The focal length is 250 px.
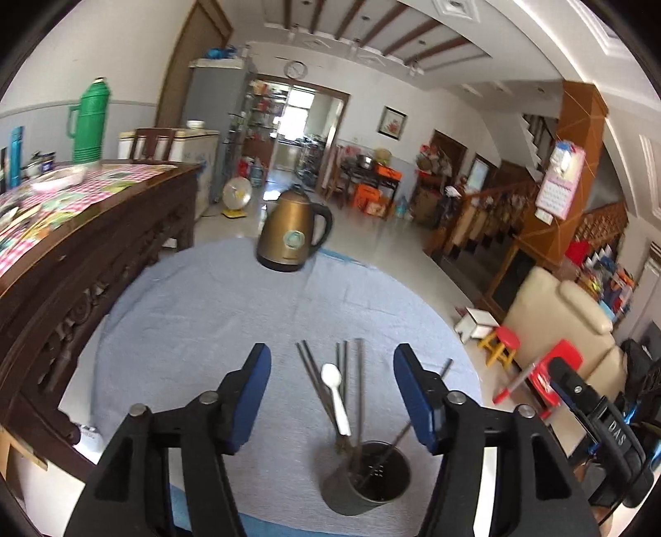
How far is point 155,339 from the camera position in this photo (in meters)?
0.37

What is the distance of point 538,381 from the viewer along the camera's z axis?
1289 millimetres

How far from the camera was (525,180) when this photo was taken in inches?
151.32

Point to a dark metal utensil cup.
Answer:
(366,492)

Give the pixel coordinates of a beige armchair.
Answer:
[553, 318]

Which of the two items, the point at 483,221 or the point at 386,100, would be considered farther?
the point at 386,100

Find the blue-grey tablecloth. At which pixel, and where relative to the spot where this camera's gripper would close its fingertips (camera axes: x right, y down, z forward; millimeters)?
[198, 323], offset (-258, 43, 316)

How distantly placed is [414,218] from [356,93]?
2689mm

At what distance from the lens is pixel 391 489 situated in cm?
21.5

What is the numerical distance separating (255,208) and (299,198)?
2462 millimetres

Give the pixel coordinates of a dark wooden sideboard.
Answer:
(74, 256)

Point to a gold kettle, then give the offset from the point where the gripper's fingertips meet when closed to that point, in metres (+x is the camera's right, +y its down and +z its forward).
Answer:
(291, 229), offset (-0.100, -0.178, 0.524)

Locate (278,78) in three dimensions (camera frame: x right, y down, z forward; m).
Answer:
(-0.885, -3.513, 3.216)

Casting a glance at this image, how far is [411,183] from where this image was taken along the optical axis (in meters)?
4.64

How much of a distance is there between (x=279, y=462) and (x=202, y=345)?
245mm

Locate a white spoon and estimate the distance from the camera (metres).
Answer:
[337, 398], 0.398 metres

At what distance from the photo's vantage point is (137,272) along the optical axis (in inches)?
19.64

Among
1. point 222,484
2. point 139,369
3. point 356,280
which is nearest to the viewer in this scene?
point 222,484

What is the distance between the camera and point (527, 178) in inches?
149.73

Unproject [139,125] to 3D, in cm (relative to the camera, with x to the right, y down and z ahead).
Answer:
(-158.4, -131.2, 133.2)

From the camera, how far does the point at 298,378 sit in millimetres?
415

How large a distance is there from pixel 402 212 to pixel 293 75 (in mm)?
3330

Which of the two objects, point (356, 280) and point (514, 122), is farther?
point (514, 122)
